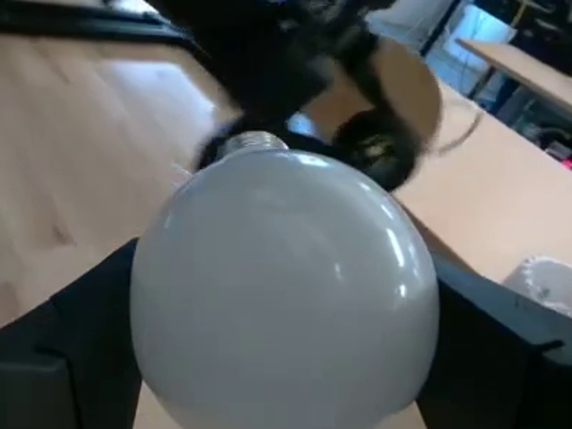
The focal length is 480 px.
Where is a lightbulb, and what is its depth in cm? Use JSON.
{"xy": [283, 294], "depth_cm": 7.2}
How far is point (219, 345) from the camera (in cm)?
7.3
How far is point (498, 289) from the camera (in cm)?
7.7
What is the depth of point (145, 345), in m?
0.078
